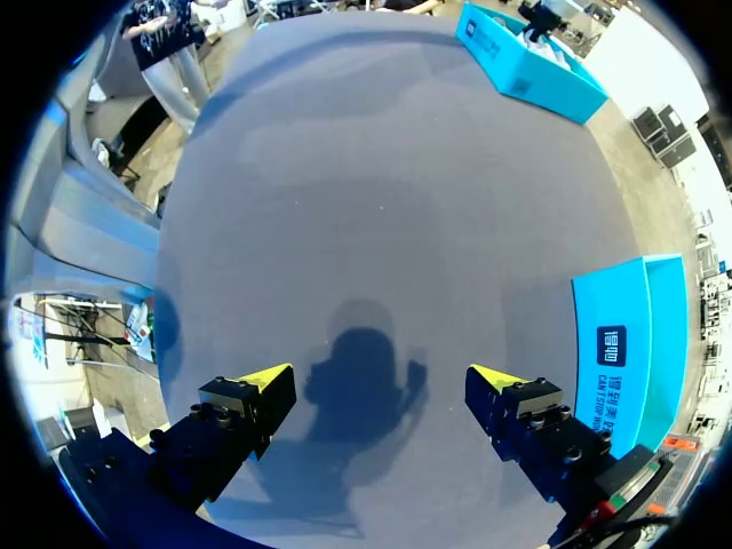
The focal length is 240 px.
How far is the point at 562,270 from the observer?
11.43 inches

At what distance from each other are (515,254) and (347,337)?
0.790 feet

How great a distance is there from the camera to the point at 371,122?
12.19 inches

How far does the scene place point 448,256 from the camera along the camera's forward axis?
0.920ft

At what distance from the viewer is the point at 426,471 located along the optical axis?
23.3 centimetres

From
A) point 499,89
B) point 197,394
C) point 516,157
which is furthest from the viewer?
point 499,89

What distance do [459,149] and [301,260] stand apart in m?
0.277

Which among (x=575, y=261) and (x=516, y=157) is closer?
(x=575, y=261)

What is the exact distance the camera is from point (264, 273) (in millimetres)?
263

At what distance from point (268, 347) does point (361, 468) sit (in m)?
0.189

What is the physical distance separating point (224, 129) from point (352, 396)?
0.472 metres

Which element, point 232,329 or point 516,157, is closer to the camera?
point 232,329

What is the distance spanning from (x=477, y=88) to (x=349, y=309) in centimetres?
49.7

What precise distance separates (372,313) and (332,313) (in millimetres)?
44

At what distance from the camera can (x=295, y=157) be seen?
292mm

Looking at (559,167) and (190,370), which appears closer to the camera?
(190,370)

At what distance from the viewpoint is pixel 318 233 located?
0.275 meters

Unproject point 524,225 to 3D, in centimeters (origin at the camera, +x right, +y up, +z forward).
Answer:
(20.5, 8.0, 29.7)

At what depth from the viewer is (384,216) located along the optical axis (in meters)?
0.284

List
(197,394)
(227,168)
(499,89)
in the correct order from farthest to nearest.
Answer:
(499,89)
(227,168)
(197,394)

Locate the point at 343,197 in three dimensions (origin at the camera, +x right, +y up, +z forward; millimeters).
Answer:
(-47, 105, 285)

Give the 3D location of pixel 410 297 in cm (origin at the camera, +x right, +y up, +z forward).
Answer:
(3.2, -1.9, 26.9)

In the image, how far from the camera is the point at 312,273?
267mm
